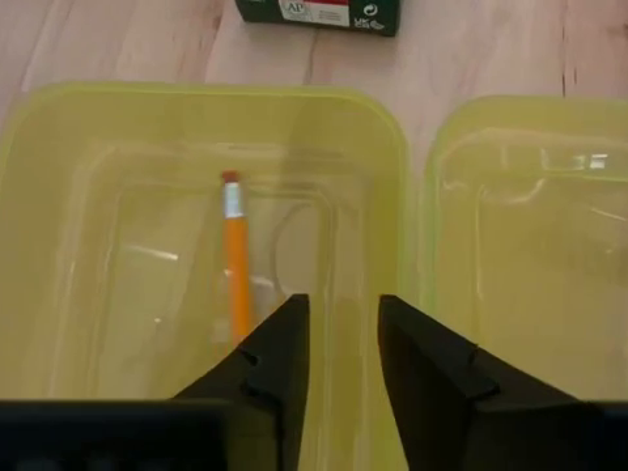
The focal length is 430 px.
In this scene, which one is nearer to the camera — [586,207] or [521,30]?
[586,207]

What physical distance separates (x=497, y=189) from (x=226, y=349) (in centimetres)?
12.8

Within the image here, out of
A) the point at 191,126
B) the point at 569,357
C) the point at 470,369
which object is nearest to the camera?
the point at 470,369

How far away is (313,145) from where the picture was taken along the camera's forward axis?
0.18m

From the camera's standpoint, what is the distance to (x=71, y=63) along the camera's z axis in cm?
21.1

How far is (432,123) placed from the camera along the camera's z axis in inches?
7.18

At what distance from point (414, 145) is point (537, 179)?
0.05 meters

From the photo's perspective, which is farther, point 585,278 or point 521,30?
point 521,30

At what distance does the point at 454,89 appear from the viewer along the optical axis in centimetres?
18.5

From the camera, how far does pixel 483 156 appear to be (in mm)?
177

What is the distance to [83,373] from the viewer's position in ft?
0.57

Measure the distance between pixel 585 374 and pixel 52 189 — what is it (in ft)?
0.75

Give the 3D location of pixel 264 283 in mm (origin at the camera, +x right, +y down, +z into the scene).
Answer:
(-20, 20, 174)

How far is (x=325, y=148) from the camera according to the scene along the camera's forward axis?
0.597 ft

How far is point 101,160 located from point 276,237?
0.09 metres

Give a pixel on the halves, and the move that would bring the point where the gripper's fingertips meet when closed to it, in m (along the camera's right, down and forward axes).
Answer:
[339,343], offset (0.001, 0.023, 0.055)

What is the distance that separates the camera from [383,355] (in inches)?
3.89

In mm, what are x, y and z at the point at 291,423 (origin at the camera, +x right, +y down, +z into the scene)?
(-4, 31, 70)
